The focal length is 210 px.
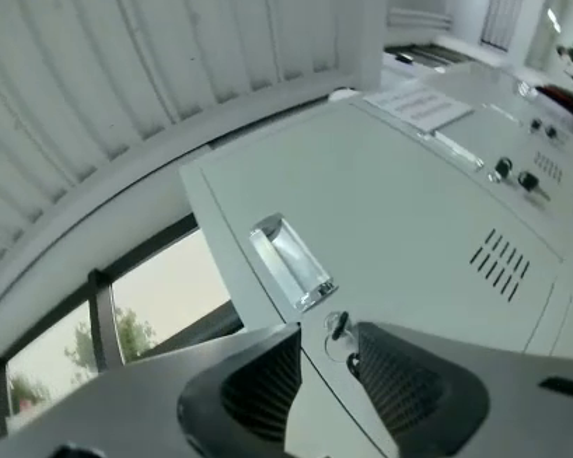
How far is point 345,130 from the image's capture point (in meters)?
0.308

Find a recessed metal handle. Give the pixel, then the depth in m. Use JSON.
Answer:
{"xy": [293, 262], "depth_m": 0.207}

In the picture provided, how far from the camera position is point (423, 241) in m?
0.190

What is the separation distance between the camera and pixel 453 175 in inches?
8.87

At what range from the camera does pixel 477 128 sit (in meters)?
0.273

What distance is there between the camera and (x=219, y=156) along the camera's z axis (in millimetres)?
324

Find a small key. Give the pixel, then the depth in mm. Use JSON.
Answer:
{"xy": [341, 321], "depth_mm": 148}

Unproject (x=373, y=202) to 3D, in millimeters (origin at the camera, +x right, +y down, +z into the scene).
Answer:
(99, -31, 227)

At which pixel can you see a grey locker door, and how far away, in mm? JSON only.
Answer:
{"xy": [412, 207], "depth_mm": 213}

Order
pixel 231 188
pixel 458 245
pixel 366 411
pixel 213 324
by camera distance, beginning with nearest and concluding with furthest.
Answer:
pixel 366 411, pixel 458 245, pixel 231 188, pixel 213 324

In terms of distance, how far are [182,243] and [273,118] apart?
37.55 inches

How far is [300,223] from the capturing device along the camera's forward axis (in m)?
0.230

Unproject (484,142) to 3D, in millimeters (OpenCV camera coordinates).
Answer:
(338, -153, 250)

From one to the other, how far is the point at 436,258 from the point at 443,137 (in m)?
0.227

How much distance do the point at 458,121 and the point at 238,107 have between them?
3.928 feet

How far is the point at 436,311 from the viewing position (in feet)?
0.501

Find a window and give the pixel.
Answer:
(132,334)

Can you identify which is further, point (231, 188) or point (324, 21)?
point (324, 21)

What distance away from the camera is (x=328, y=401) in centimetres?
13.9

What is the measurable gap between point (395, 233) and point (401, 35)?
559.9 cm

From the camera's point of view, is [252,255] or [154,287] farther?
[154,287]
